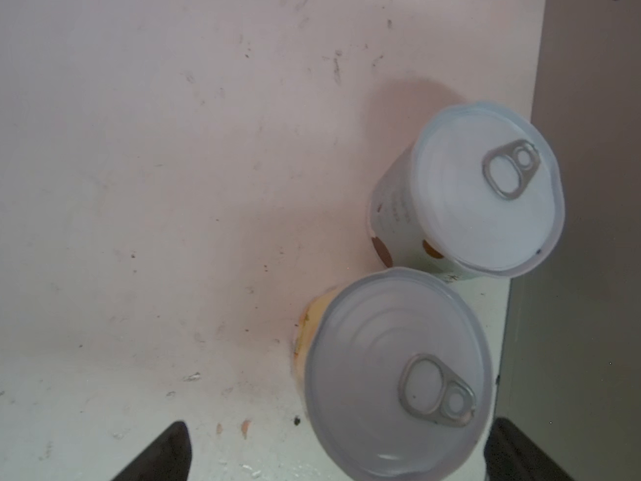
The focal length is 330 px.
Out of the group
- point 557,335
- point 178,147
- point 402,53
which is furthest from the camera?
point 402,53

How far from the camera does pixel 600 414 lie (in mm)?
129

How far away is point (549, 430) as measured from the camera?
0.483ft

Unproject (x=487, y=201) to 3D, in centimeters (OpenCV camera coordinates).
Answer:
(7.3, -1.6, 14.1)

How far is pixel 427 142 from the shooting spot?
0.143 m

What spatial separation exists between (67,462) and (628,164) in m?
0.287

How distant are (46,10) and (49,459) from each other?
210 millimetres

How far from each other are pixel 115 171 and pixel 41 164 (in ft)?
0.108

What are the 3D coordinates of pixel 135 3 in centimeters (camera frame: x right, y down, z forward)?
(-10.3, -12.4, 19.6)

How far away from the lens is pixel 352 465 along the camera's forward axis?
0.111 m

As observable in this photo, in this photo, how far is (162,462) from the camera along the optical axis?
8.3cm

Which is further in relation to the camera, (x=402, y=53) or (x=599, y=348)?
(x=402, y=53)

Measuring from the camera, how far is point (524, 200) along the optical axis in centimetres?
14.3

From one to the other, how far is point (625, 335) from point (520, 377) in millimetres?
58

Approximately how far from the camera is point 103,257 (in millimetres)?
168

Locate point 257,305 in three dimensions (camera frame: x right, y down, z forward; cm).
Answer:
(-3.3, 3.2, 17.5)

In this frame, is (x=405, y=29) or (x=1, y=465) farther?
(x=405, y=29)

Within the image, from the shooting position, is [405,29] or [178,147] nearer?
[178,147]

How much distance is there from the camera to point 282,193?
188 millimetres

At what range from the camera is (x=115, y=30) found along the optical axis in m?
0.191

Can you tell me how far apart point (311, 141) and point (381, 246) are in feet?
0.234

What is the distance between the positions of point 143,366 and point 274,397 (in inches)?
2.54

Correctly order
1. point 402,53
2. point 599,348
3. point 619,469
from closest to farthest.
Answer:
1. point 619,469
2. point 599,348
3. point 402,53
